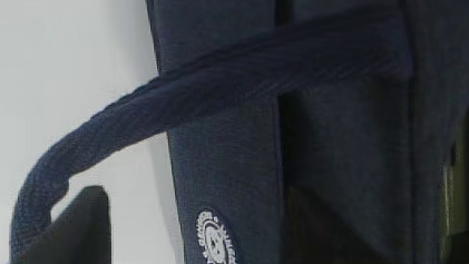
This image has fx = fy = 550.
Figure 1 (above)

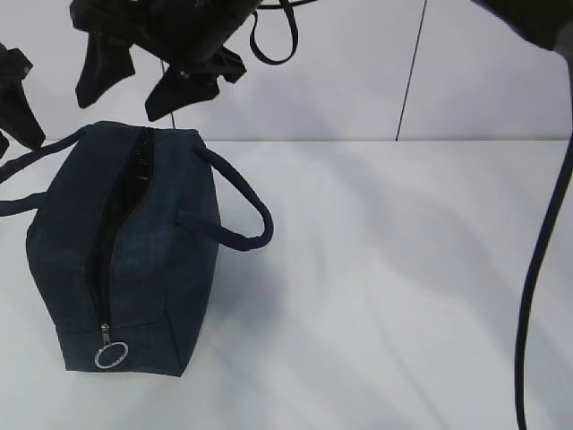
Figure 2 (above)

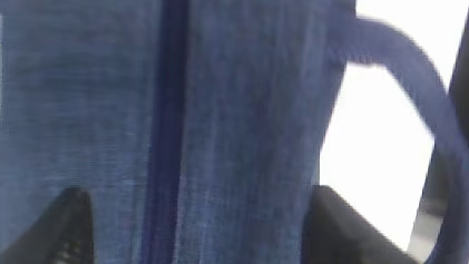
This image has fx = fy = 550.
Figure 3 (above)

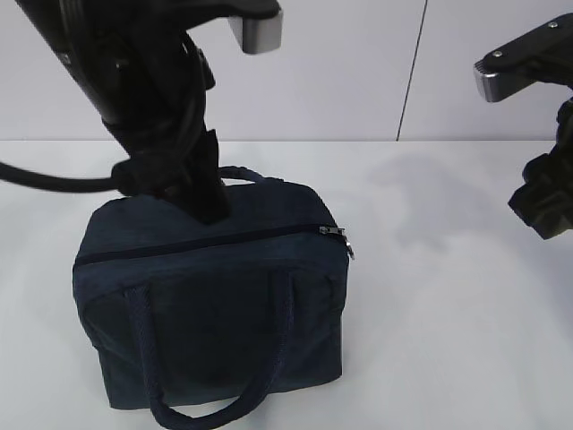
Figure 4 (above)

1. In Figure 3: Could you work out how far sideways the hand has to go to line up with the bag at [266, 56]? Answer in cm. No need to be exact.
right: 2
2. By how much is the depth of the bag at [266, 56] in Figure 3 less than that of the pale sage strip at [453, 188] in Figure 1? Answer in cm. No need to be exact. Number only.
8
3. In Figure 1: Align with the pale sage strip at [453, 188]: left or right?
right
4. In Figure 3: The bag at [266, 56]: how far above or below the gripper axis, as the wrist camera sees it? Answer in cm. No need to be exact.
up: 2
